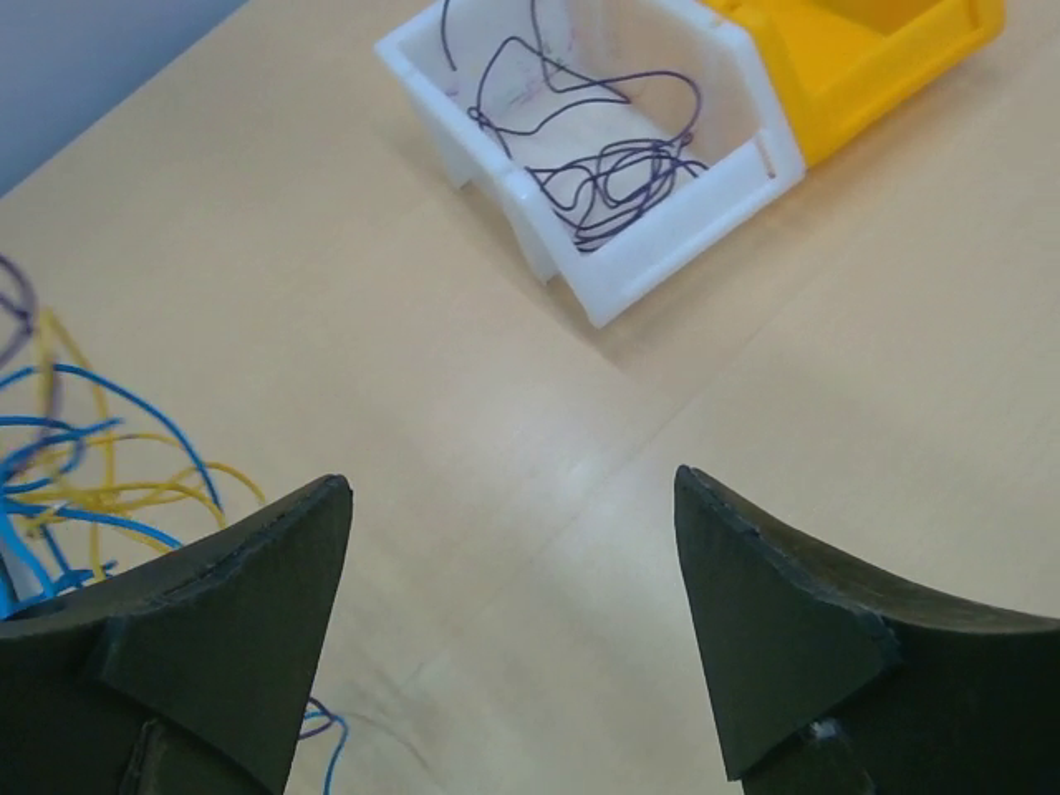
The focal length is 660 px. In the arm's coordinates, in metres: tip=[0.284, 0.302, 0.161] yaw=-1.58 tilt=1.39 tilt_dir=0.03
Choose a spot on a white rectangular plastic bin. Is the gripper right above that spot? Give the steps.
White rectangular plastic bin: pixel (598, 37)
Spot straight below the gripper: (604, 610)
Offset right in the image ~ 0.024 m
Offset up in the image ~ 0.314 m
Image right, in the arm's axes = (cos(yaw), sin(yaw)) = (cos(-1.58), sin(-1.58)) = (-0.009, -1.000)
Image up, in the arm's axes = (-sin(yaw), cos(yaw)) = (1.000, -0.009)
Move = offset right * image right + offset up * image up = 0.024 * (-0.009, -1.000) + 0.314 * (1.000, -0.009) = (0.314, -0.027) m
New position = tip + move = (0.284, 0.302) + (0.314, -0.027) = (0.598, 0.275) m
Distance to move = sqrt(0.314**2 + (-0.027)**2) = 0.315 m
Lined up (within 0.02 m)? 0.315 >= 0.02, so no
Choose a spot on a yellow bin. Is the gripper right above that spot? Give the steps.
Yellow bin: pixel (878, 50)
Spot straight below the gripper: (604, 610)
Offset right in the image ~ 0.151 m
Offset up in the image ~ 0.227 m
Image right, in the arm's axes = (cos(yaw), sin(yaw)) = (cos(-1.58), sin(-1.58)) = (-0.009, -1.000)
Image up, in the arm's axes = (-sin(yaw), cos(yaw)) = (1.000, -0.009)
Move = offset right * image right + offset up * image up = 0.151 * (-0.009, -1.000) + 0.227 * (1.000, -0.009) = (0.226, -0.153) m
New position = tip + move = (0.284, 0.302) + (0.226, -0.153) = (0.510, 0.149) m
Distance to move = sqrt(0.226**2 + (-0.153)**2) = 0.273 m
Lined up (within 0.02 m)? 0.273 >= 0.02, so no
